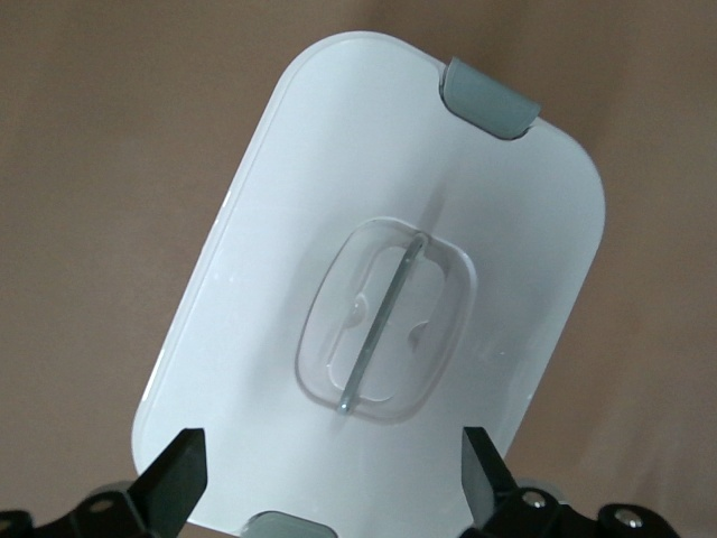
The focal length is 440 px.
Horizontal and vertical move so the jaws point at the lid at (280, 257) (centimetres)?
left 3.8 cm, up 6.4 cm
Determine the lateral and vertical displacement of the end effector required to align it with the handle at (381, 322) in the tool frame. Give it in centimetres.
right 2.3 cm, up 2.1 cm
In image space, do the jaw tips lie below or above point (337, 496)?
above
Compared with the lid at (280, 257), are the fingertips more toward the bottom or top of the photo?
bottom
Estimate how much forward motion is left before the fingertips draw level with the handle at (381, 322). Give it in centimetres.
~11.8 cm
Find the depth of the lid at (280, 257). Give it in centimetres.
~25.9 cm
